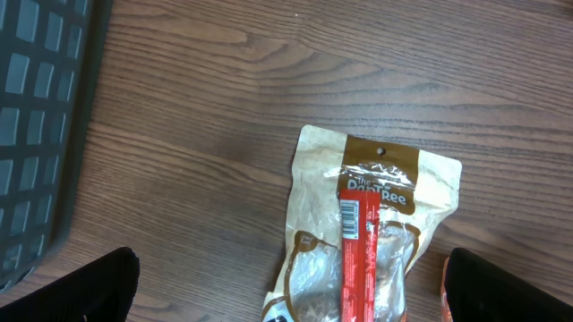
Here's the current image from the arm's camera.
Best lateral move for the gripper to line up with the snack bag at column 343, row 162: right.
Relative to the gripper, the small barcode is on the right.
